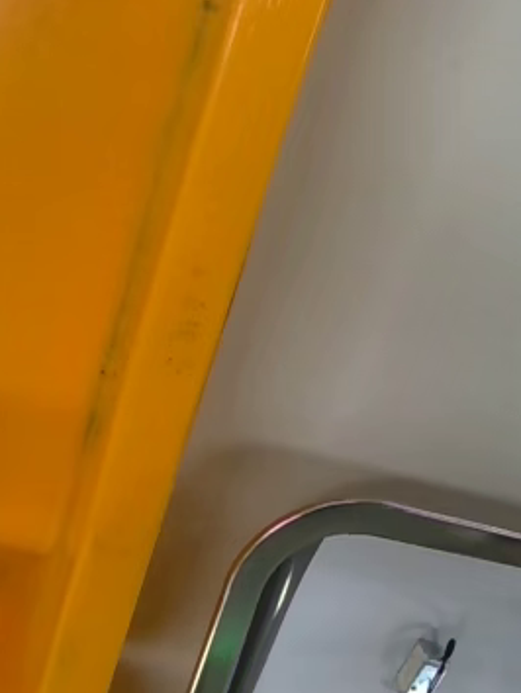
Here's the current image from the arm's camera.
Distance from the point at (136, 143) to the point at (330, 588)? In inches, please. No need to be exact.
approximately 6 in
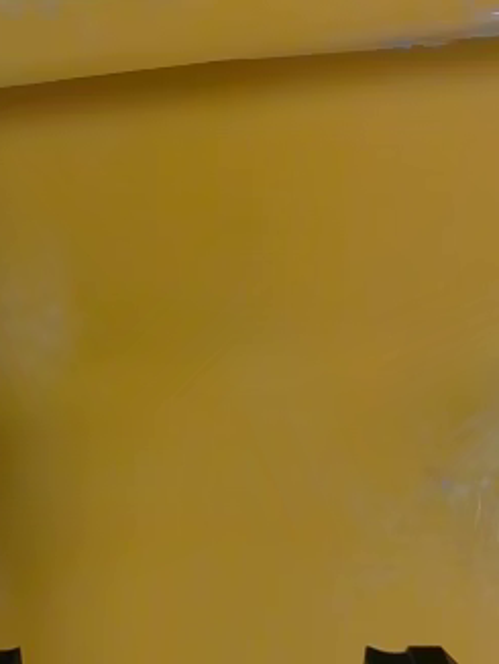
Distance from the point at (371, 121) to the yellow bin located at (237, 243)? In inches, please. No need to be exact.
approximately 2 in
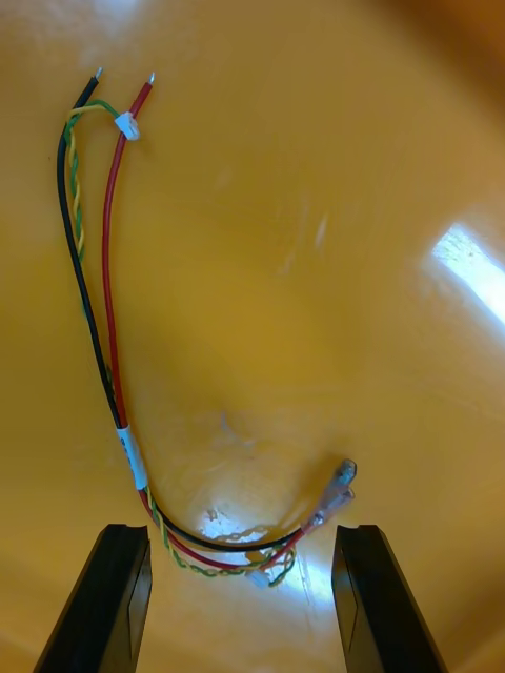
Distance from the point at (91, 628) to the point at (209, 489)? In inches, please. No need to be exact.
approximately 3 in
